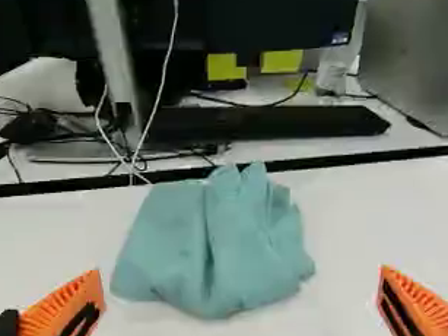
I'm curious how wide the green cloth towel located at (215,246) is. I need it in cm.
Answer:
21.7 cm
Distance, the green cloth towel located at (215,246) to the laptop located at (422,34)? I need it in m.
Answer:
0.544 m
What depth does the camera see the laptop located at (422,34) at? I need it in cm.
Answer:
60.9 cm
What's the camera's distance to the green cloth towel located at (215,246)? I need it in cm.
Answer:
37.0 cm
